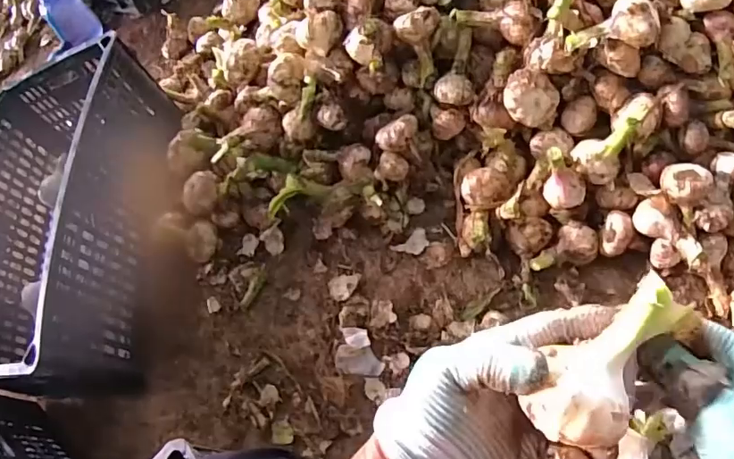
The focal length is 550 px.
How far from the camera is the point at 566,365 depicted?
0.753 ft

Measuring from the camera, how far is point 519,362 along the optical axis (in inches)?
9.02

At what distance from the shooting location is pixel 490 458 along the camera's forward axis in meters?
0.27

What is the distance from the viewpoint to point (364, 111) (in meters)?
0.68

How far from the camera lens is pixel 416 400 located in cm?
25.6

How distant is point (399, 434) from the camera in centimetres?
26.2

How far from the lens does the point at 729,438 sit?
0.683 ft

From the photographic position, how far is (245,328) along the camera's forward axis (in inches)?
27.99

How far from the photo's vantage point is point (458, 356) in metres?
0.25
